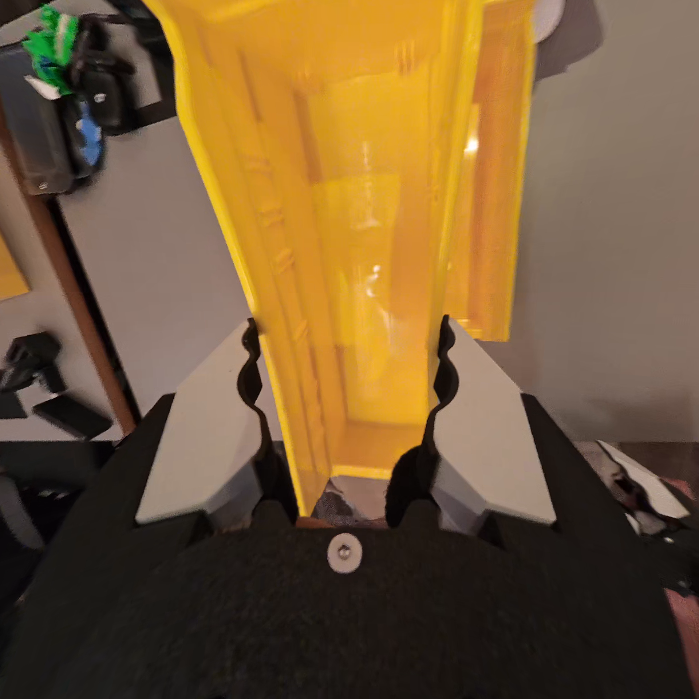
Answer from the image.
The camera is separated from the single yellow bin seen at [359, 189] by 21 cm.
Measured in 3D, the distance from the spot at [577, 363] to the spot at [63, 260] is 92 cm.
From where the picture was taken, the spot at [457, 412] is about 8 cm away.
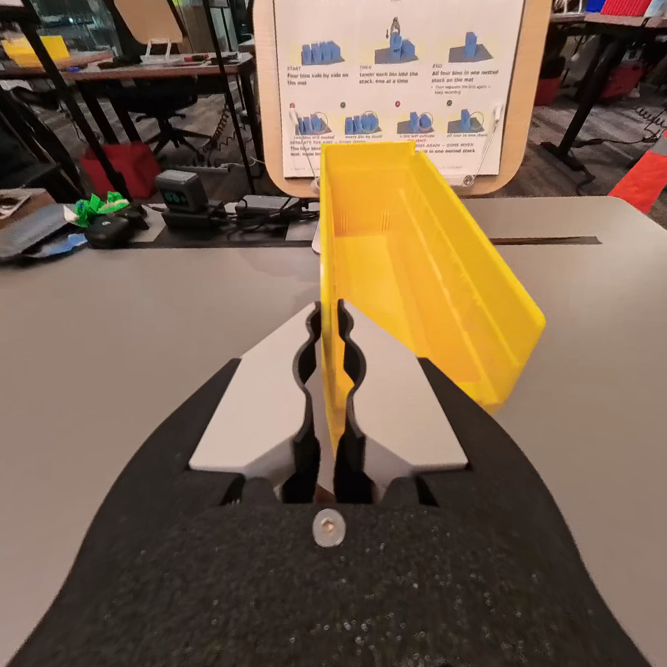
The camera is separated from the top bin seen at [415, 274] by 30 cm.
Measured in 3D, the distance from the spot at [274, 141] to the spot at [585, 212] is 61 cm.
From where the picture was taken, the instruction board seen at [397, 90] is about 34 cm away.
